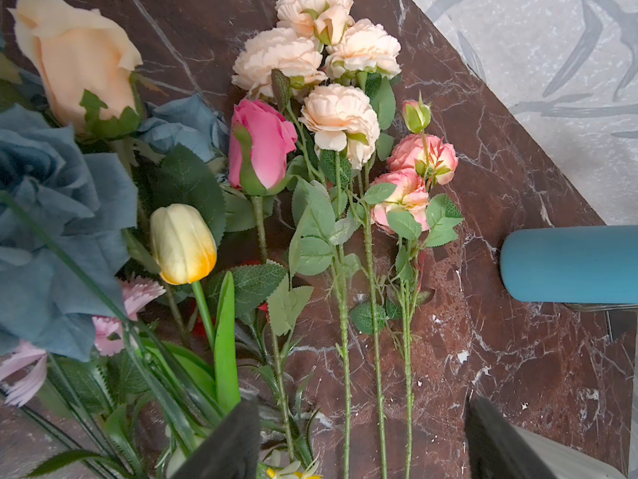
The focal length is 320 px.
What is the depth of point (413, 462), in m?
0.353
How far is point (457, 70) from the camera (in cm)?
45.6
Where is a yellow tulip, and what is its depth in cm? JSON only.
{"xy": [184, 250], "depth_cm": 17.8}
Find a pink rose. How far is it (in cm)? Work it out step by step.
Pixel: (429, 157)
Edge pixels: (395, 147), (456, 165)
Apparent size = √((456 - 395)² + (165 - 147)²) = 64 px
Real size ≈ 7.0 cm
Distance = focal length · real size / apparent size = 320 · 7.0 / 64 = 35.0 cm
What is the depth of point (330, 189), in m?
0.302
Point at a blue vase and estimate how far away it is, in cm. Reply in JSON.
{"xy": [597, 264], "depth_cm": 36.3}
